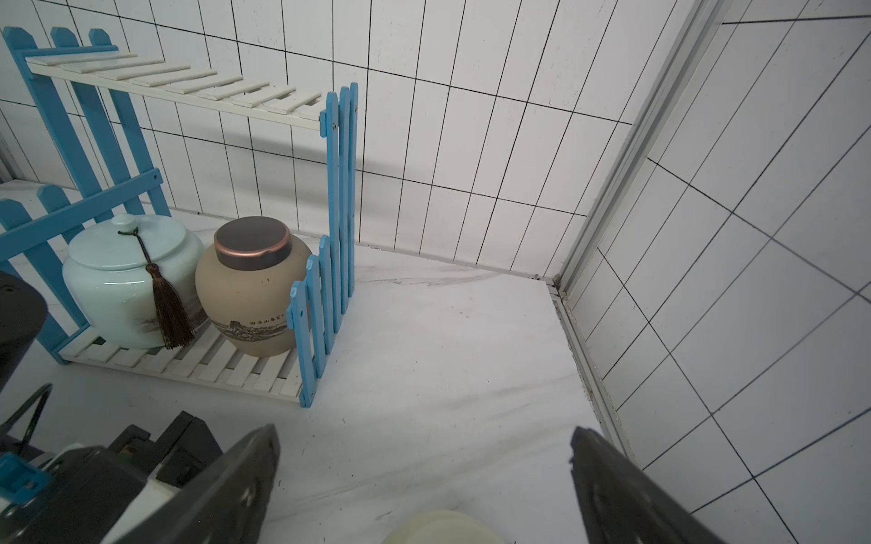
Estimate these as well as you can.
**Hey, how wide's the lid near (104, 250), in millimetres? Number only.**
58

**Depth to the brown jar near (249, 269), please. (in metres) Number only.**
0.305

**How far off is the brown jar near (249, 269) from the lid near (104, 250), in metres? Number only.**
0.149

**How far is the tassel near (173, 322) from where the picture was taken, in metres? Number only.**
0.332

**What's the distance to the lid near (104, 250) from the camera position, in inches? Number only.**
12.1

